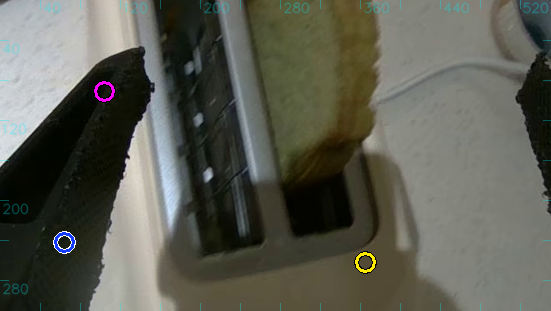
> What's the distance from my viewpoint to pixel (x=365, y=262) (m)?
0.243 m
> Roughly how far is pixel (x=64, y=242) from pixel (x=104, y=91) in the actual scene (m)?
0.033 m
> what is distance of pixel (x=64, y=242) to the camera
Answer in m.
0.085 m
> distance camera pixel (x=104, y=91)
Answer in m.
0.106 m
